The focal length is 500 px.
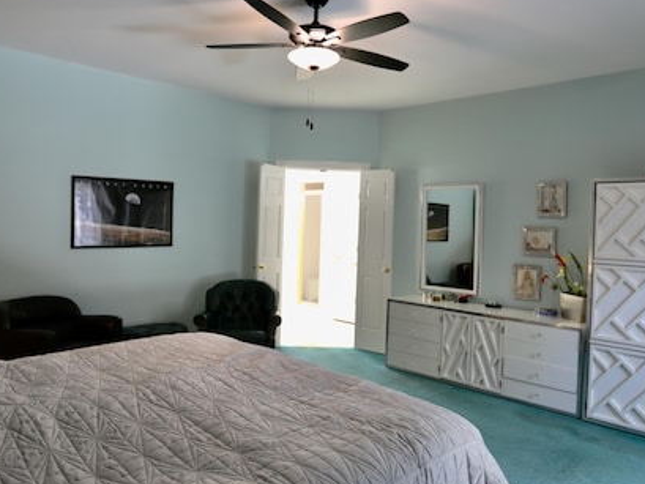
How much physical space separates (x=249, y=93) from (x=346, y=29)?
275 cm

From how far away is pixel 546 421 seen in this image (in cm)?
373

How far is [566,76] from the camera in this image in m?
4.12

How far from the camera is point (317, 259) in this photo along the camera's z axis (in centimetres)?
864

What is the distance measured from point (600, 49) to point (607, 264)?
5.11 feet

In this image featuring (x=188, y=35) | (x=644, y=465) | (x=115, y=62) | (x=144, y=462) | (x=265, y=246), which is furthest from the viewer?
(x=265, y=246)

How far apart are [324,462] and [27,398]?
4.25 ft

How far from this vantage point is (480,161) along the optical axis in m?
4.88

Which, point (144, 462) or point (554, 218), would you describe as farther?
point (554, 218)

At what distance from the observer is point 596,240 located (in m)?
3.66

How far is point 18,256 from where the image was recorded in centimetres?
426

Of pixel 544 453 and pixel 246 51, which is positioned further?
pixel 246 51

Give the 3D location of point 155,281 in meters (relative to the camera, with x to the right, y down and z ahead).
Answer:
(-1.63, 0.39, 5.07)

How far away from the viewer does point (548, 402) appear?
3914mm

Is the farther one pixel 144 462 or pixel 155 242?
pixel 155 242

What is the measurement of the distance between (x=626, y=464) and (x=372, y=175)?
3621 mm

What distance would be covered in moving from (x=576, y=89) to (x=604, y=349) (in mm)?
2220

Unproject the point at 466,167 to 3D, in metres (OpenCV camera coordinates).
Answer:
(1.47, -0.76, 4.99)

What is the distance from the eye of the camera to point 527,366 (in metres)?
4.03

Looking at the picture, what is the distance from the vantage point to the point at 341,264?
25.6ft

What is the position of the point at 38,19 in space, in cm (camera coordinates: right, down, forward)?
(-186, -147, 344)

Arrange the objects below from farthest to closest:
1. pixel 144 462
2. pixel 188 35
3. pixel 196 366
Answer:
pixel 188 35, pixel 196 366, pixel 144 462

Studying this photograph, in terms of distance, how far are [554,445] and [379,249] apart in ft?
9.22
